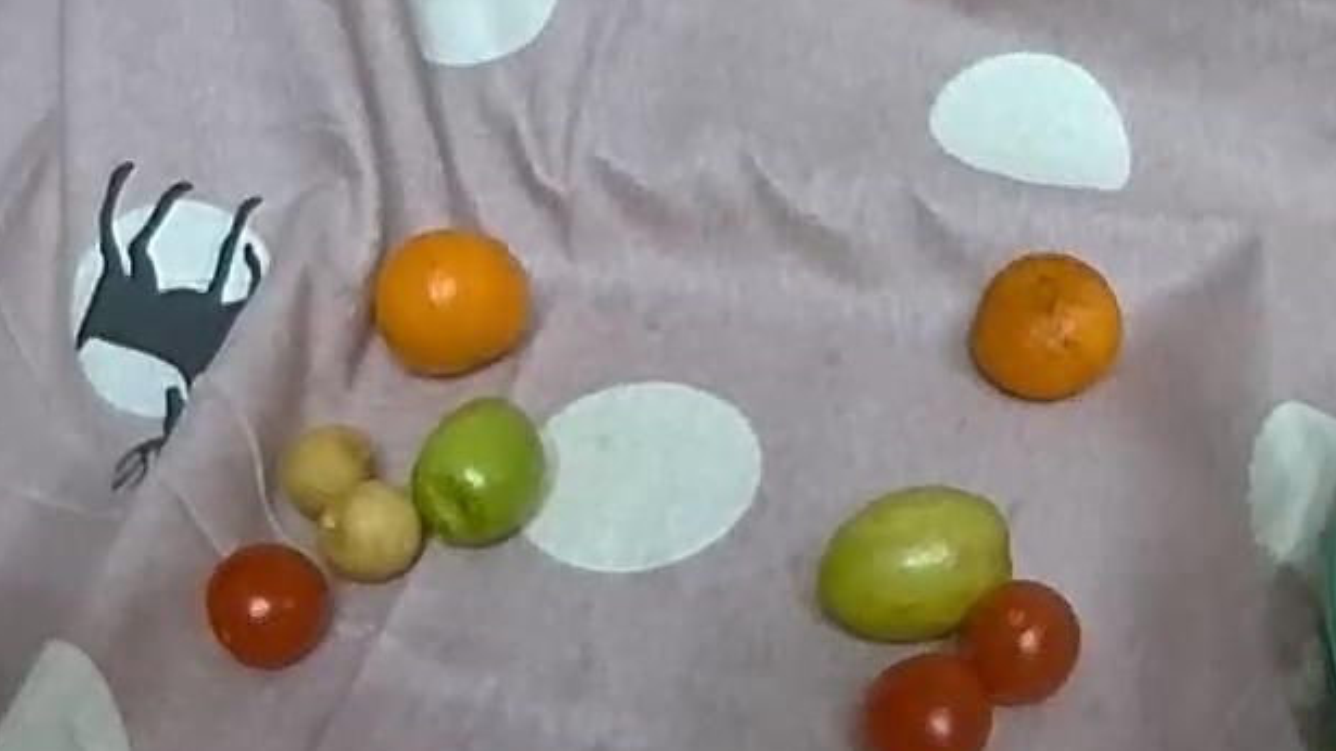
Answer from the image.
Q: How far is the orange @ column 1045, row 337 from me, looking through this camera in centimetres? Reply in plain English.
A: The camera is 35.1 cm from the orange @ column 1045, row 337.
Q: the orange @ column 1045, row 337 how wide
[centimetres] Reply in plain English.
A: Somewhere near 4.2 cm.
Q: Tell me the distance from the viewpoint to the yellow-green fruit @ column 913, row 563. [centimetres] Reply in plain English.
A: I'd say 29.6 cm.
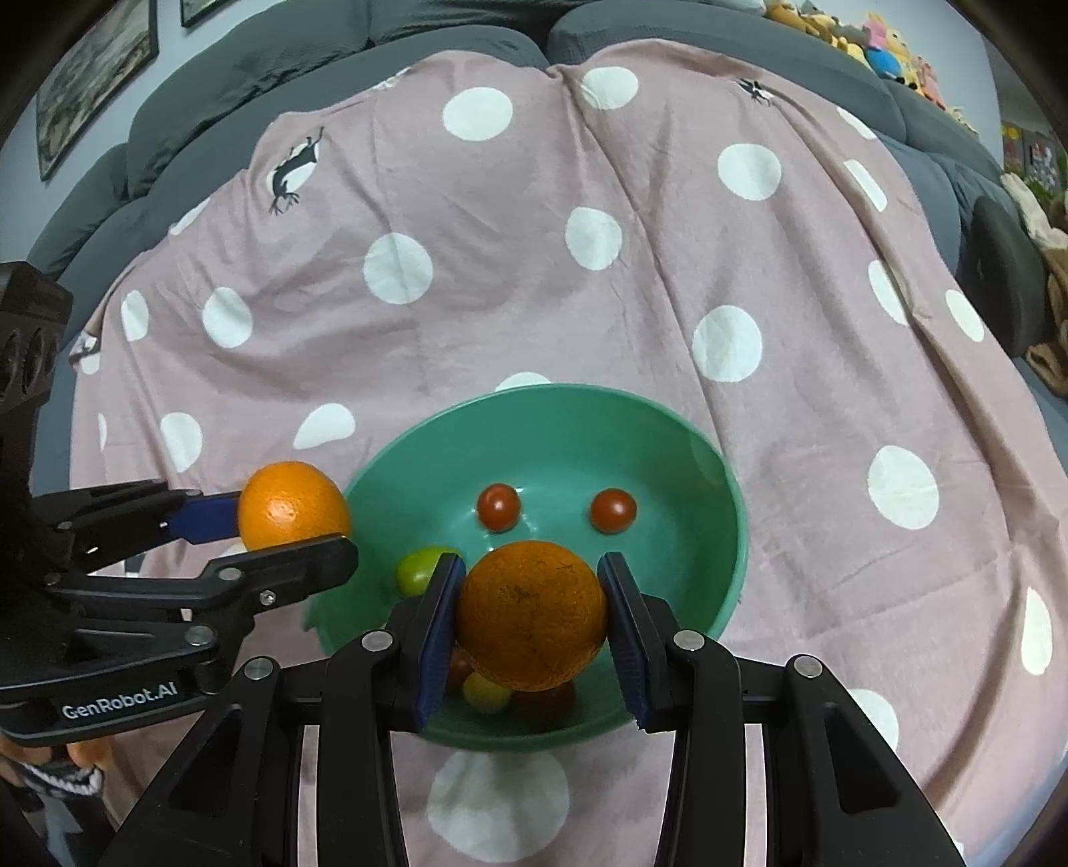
Q: How far is the blanket @ column 658, row 221 from me, looking through this camera in centimetres? Reply in plain English.
A: The camera is 32.9 cm from the blanket @ column 658, row 221.
Q: the dark red tomato @ column 613, row 510 how wide
[centimetres] Reply in plain English.
A: Somewhere near 2.8 cm.
Q: Tell me the distance from the viewpoint to the dark red tomato @ column 613, row 510. [centimetres] Reply in plain English.
A: I'd say 23.9 cm.
